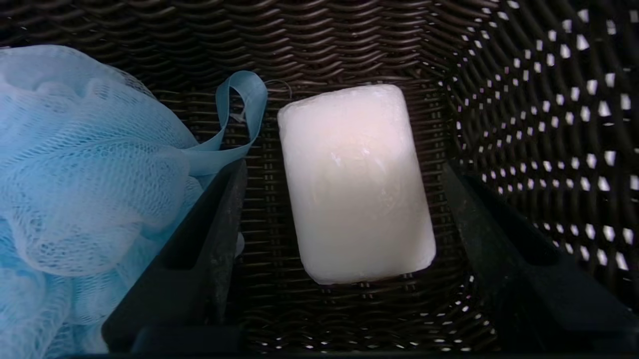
[request] For a 0.09 m opening, is the white soap bar narrow enough? Return a boolean.
[reply] True
[request] How long is the white soap bar please?
[reply] Maybe 0.086 m.
[request] Can you see whether the light-blue bath pouf or the white soap bar is farther from the camera?
[reply] The white soap bar is further away.
